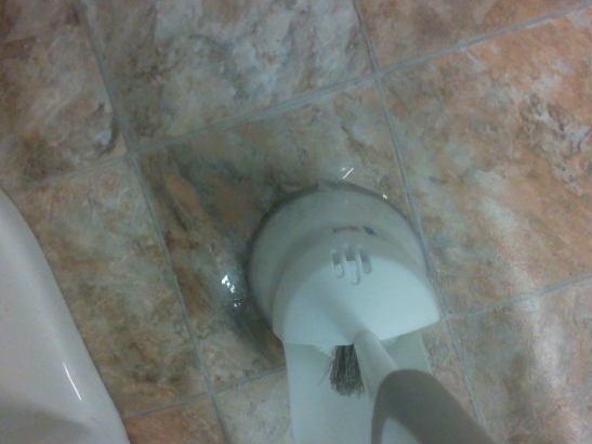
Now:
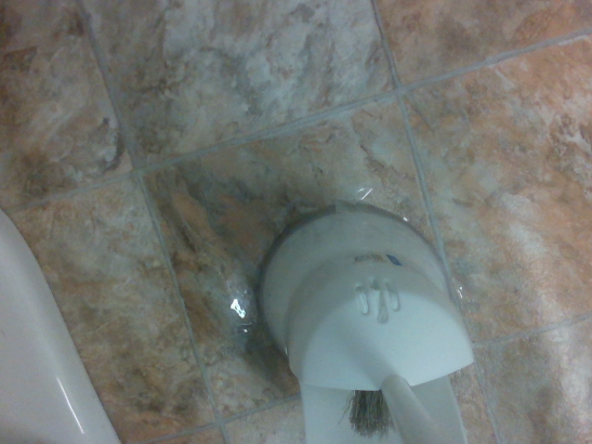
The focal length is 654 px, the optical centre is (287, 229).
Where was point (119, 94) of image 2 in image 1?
[113, 81]
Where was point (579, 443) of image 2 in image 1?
[552, 408]
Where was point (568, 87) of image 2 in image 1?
[536, 68]
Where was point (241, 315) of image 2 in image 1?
[231, 290]
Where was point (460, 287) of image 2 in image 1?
[437, 261]
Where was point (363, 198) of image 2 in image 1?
[344, 177]
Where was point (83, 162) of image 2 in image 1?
[81, 146]
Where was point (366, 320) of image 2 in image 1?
[340, 281]
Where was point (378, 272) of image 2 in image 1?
[353, 240]
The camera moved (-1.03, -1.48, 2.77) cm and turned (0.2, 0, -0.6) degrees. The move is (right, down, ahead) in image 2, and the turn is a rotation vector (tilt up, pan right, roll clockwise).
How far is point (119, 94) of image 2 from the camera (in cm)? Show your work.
Same point in image 1: (113, 81)
Lens distortion: small
With the camera's turn undone = (113, 81) rotated by (-0.2, 0, 0.6) degrees = (115, 82)
Shift in y = 82 - 94 = -12 px
Pixels from centre = 82 - 229 = -147 px
Depth = (focal length * move down - pixels from centre * move ahead) / shift = (654 * (-1.48) - (-147) * 2.77) / (-12) = (-967.92 - (-407.19)) / (-12) = -560.73 / (-12) = 46.7 cm
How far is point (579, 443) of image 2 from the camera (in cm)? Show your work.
Same point in image 1: (552, 408)
Lens distortion: small
With the camera's turn undone = (552, 408) rotated by (-0.2, 0, 0.6) degrees = (550, 413)
Shift in y = 413 - 443 = -30 px
Pixels from centre = 413 - 229 = 184 px
Depth = (focal length * move down - pixels from centre * move ahead) / shift = (654 * (-1.48) - 184 * 2.77) / (-30) = (-967.92 - 509.68) / (-30) = -1477.6 / (-30) = 49.3 cm
